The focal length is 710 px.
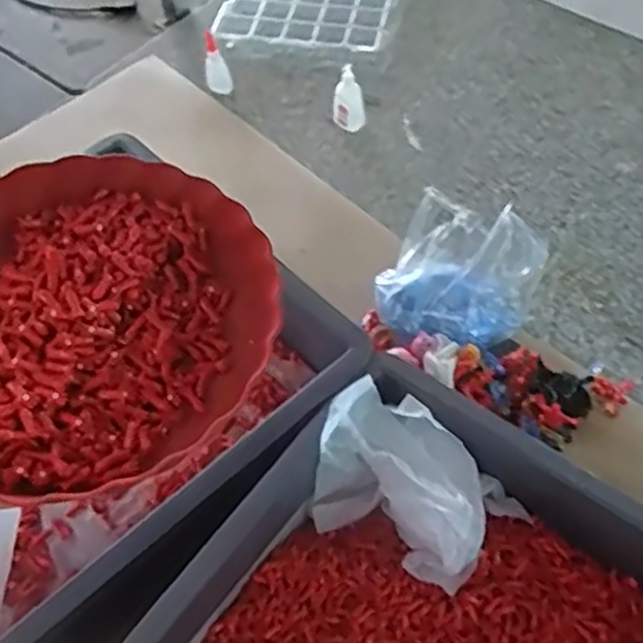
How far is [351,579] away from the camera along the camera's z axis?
2.041 ft

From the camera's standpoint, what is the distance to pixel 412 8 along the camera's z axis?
1.176 m

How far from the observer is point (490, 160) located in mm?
978

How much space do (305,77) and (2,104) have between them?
536mm

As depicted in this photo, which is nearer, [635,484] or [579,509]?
[579,509]

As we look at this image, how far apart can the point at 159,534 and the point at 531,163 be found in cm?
69.9

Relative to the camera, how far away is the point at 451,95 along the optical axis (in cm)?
106.0

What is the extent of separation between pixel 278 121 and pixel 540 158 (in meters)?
0.375

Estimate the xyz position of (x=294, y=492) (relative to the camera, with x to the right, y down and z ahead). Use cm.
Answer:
(-2.4, 14.9, 60.9)

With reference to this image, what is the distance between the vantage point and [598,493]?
22.08 inches

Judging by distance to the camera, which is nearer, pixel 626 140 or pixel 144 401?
pixel 144 401

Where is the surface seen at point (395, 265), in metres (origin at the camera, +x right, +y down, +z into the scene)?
(0.085, -0.064, 0.808)

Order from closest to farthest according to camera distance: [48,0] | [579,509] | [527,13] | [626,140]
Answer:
[579,509] < [626,140] < [527,13] < [48,0]

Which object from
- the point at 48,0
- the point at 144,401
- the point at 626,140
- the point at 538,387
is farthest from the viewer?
the point at 48,0

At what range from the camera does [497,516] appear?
635mm

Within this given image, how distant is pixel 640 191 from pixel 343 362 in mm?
535

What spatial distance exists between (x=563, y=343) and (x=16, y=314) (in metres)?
0.579

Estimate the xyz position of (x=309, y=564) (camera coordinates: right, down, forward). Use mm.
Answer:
(-11, 219, 626)

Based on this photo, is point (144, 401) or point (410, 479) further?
point (410, 479)

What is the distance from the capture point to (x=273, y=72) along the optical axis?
3.612ft

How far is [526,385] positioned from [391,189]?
1.113 feet

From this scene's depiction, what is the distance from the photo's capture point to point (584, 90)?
1053 mm

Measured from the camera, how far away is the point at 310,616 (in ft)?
2.033
